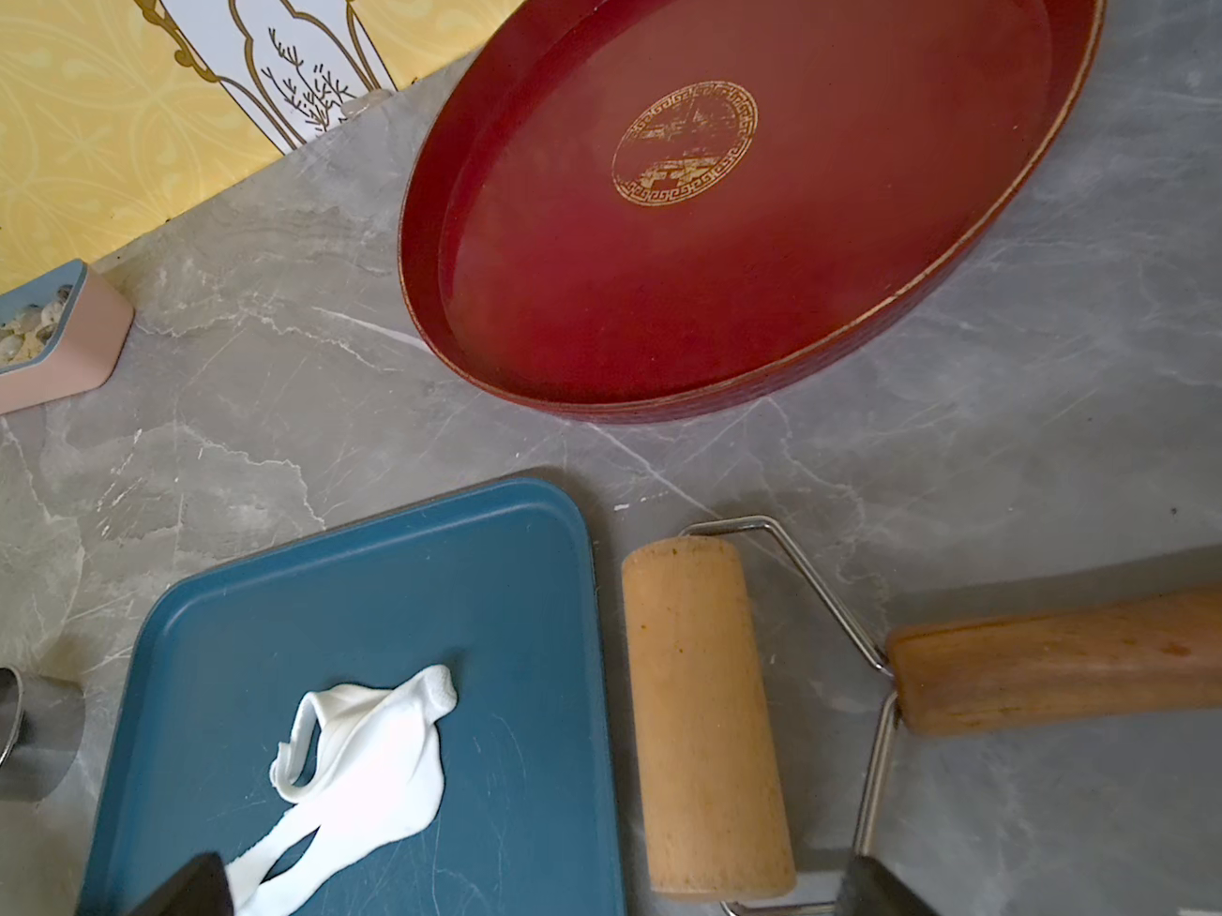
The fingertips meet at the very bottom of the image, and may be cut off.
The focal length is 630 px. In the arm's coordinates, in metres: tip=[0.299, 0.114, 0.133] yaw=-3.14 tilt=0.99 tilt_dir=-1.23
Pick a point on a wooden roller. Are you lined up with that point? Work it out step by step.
Wooden roller: at (700, 733)
Going straight down, the gripper lands at: (677, 876)
Offset right in the image ~ 0.010 m
Offset up in the image ~ 0.033 m
Image right, in the arm's axes = (cos(yaw), sin(yaw)) = (cos(-3.14), sin(-3.14)) = (-1.000, -0.002)
Image up, in the arm's axes = (-sin(yaw), cos(yaw)) = (0.002, -1.000)
Move = offset right * image right + offset up * image up = 0.010 * (-1.000, -0.002) + 0.033 * (0.002, -1.000) = (-0.010, -0.033) m
New position = tip + move = (0.299, 0.114) + (-0.010, -0.033) = (0.289, 0.081) m
Length of the move = sqrt((-0.010)**2 + (-0.033)**2) = 0.034 m
Lined up (within 0.02 m)? 0.034 >= 0.02, so no
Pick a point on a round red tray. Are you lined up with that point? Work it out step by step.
Round red tray: at (724, 152)
Going straight down, the gripper lands at: (677, 876)
Offset right in the image ~ 0.040 m
Offset up in the image ~ 0.279 m
Image right, in the arm's axes = (cos(yaw), sin(yaw)) = (cos(-3.14), sin(-3.14)) = (-1.000, -0.002)
Image up, in the arm's axes = (-sin(yaw), cos(yaw)) = (0.002, -1.000)
Move = offset right * image right + offset up * image up = 0.040 * (-1.000, -0.002) + 0.279 * (0.002, -1.000) = (-0.039, -0.279) m
New position = tip + move = (0.299, 0.114) + (-0.039, -0.279) = (0.260, -0.165) m
Length of the move = sqrt((-0.039)**2 + (-0.279)**2) = 0.282 m
Lined up (within 0.02 m)? 0.282 >= 0.02, so no
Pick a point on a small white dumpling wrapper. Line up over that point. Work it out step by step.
Small white dumpling wrapper: at (368, 800)
Going straight down, the gripper lands at: (677, 876)
Offset right in the image ~ -0.127 m
Offset up in the image ~ 0.021 m
Image right, in the arm's axes = (cos(yaw), sin(yaw)) = (cos(-3.14), sin(-3.14)) = (-1.000, -0.002)
Image up, in the arm's axes = (-sin(yaw), cos(yaw)) = (0.002, -1.000)
Move = offset right * image right + offset up * image up = -0.127 * (-1.000, -0.002) + 0.021 * (0.002, -1.000) = (0.127, -0.021) m
New position = tip + move = (0.299, 0.114) + (0.127, -0.021) = (0.426, 0.093) m
Length of the move = sqrt(0.127**2 + (-0.021)**2) = 0.129 m
Already lined up (within 0.02 m)? 0.129 >= 0.02, so no
